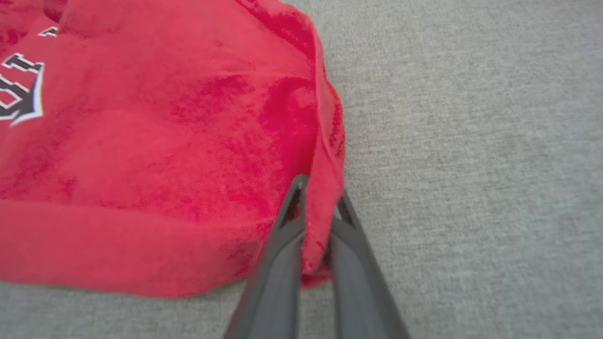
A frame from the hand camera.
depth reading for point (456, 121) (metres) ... 0.121
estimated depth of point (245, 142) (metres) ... 0.113
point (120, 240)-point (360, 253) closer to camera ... point (360, 253)
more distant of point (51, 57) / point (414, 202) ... point (51, 57)
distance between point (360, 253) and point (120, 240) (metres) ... 0.080
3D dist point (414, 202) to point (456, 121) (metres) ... 0.041
